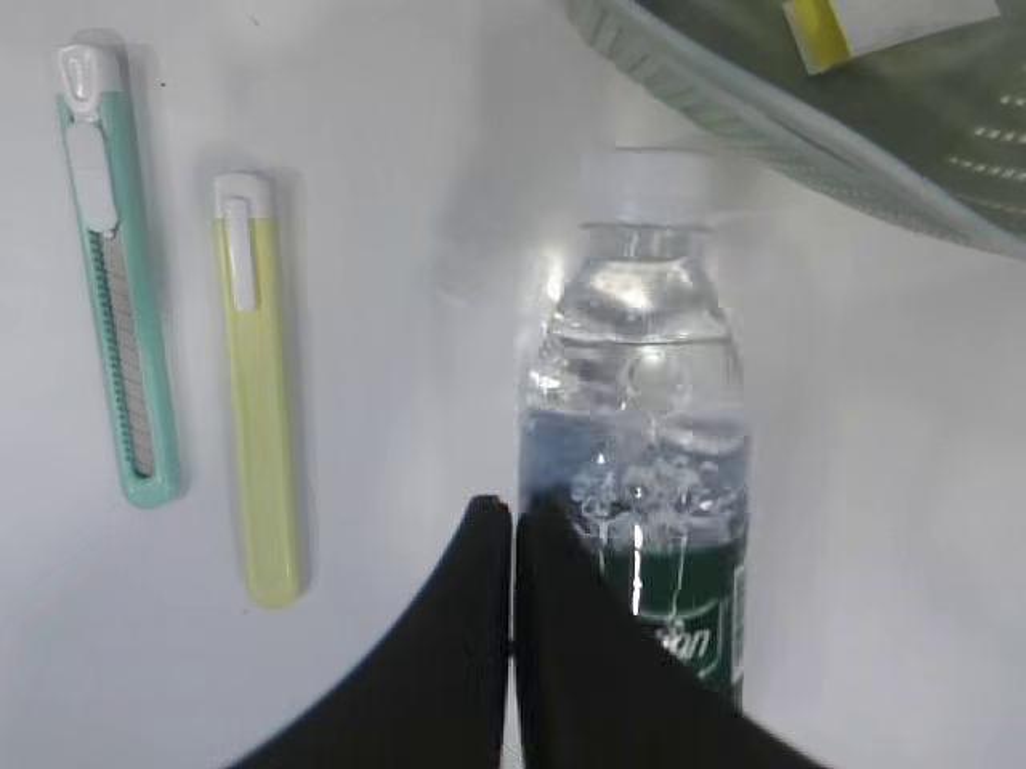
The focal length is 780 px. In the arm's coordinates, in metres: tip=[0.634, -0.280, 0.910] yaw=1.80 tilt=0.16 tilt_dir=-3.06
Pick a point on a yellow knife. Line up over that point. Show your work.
Yellow knife: pixel (260, 386)
Spot straight below the gripper: (492, 339)
Gap right in the image ~ -0.066 m
Gap up in the image ~ -0.010 m
Image right, in the arm's axes = (cos(yaw), sin(yaw)) = (cos(1.80), sin(1.80)) = (-0.227, 0.974)
Image up, in the arm's axes = (-sin(yaw), cos(yaw)) = (-0.974, -0.227)
Move = gap right * image right + gap up * image up = -0.066 * (-0.227, 0.974) + (-0.010) * (-0.974, -0.227) = (0.025, -0.062) m
Goal = tip + move = (0.634, -0.280) + (0.025, -0.062) = (0.659, -0.342) m
Distance to move = sqrt(0.025**2 + (-0.062)**2) = 0.067 m
Already lined up (within 0.02 m)? 0.067 >= 0.02, so no
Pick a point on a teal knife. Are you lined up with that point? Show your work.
Teal knife: pixel (117, 273)
Spot straight below the gripper: (492, 339)
Gap right in the image ~ -0.102 m
Gap up in the image ~ 0.022 m
Image right, in the arm's axes = (cos(yaw), sin(yaw)) = (cos(1.80), sin(1.80)) = (-0.227, 0.974)
Image up, in the arm's axes = (-sin(yaw), cos(yaw)) = (-0.974, -0.227)
Move = gap right * image right + gap up * image up = -0.102 * (-0.227, 0.974) + 0.022 * (-0.974, -0.227) = (0.002, -0.104) m
Goal = tip + move = (0.634, -0.280) + (0.002, -0.104) = (0.636, -0.384) m
Distance to move = sqrt(0.002**2 + (-0.104)**2) = 0.104 m
Lined up (within 0.02 m)? 0.104 >= 0.02, so no
